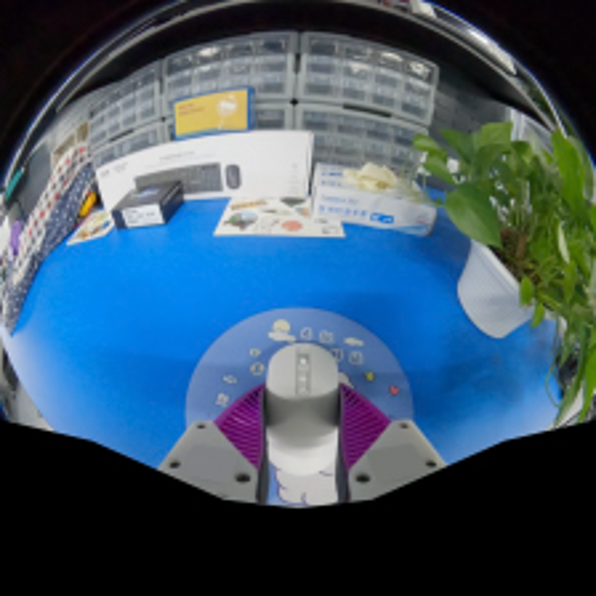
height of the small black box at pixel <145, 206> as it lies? roughly 5.2 centimeters
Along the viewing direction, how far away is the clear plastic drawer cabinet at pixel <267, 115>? roughly 34.4 centimeters
